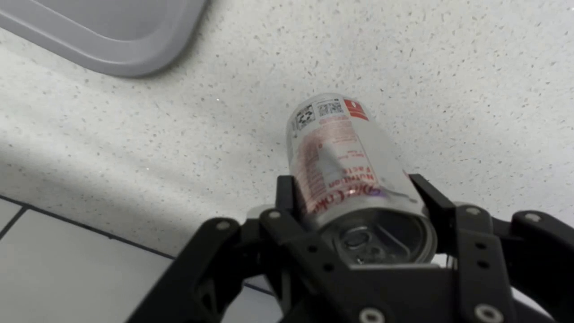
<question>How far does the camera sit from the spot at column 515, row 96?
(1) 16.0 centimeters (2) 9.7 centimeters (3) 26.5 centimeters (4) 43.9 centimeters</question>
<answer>(3)</answer>
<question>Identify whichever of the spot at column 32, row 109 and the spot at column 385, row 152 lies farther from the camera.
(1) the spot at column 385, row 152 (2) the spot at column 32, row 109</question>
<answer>(2)</answer>
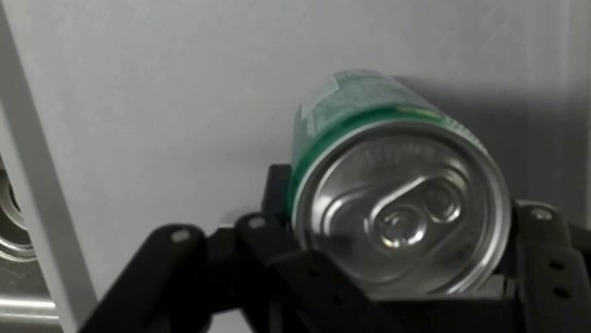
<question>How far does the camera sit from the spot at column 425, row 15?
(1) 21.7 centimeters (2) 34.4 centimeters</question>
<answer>(1)</answer>
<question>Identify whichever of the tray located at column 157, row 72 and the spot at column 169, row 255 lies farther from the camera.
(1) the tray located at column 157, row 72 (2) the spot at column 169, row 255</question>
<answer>(1)</answer>
